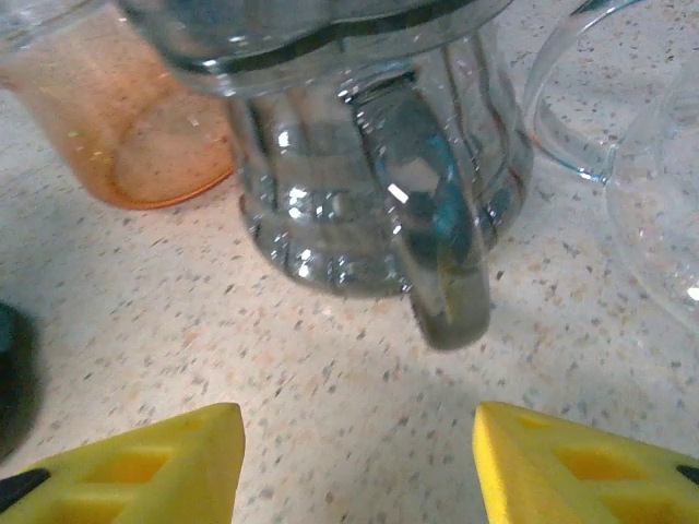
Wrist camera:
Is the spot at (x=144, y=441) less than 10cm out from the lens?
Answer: yep
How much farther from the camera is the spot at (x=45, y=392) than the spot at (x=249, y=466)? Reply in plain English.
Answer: The extra depth of the spot at (x=45, y=392) over the spot at (x=249, y=466) is 3.0cm.
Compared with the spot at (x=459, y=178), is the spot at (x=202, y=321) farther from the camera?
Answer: yep
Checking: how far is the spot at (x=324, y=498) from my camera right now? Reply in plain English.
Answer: The camera is separated from the spot at (x=324, y=498) by 12.9cm.
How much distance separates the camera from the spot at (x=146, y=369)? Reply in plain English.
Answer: Looking through the camera, the spot at (x=146, y=369) is about 16.4cm away.
